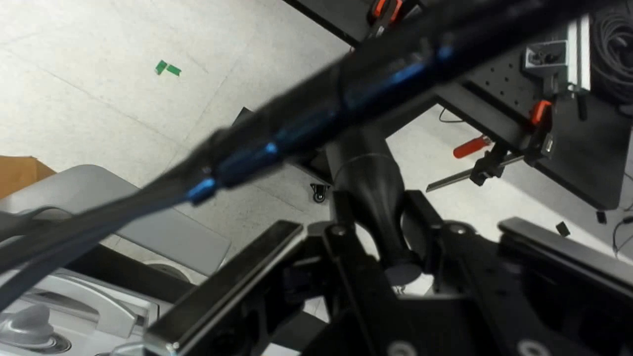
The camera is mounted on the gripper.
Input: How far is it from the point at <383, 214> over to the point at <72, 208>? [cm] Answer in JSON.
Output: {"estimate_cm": 41.8}
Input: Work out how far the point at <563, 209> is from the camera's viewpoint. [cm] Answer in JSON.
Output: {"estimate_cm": 152.7}
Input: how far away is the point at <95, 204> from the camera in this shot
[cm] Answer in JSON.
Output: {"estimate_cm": 43.6}
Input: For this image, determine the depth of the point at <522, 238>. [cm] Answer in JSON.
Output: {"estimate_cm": 12.0}
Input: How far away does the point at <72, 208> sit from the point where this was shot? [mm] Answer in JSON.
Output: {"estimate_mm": 427}
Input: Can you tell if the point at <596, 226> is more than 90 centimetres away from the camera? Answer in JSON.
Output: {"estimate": true}
